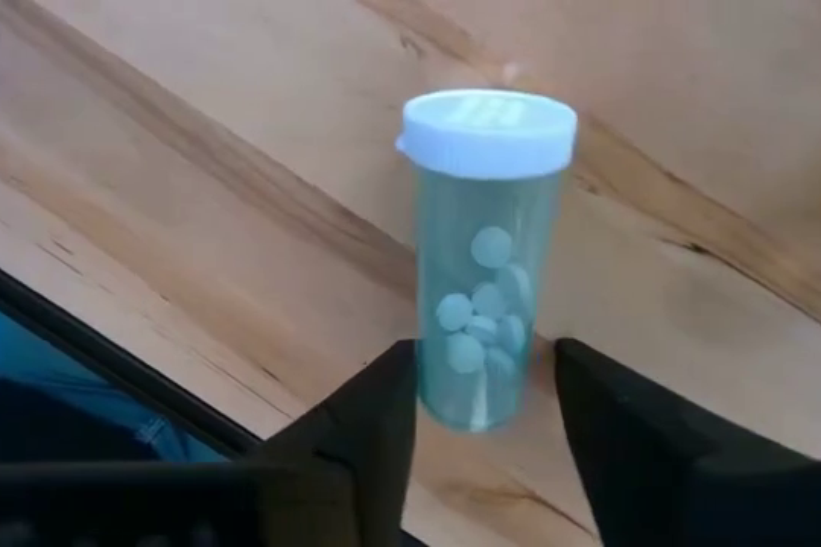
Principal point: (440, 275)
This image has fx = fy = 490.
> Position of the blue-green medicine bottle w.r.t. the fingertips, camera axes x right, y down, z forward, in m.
[-0.004, -0.018, -0.020]
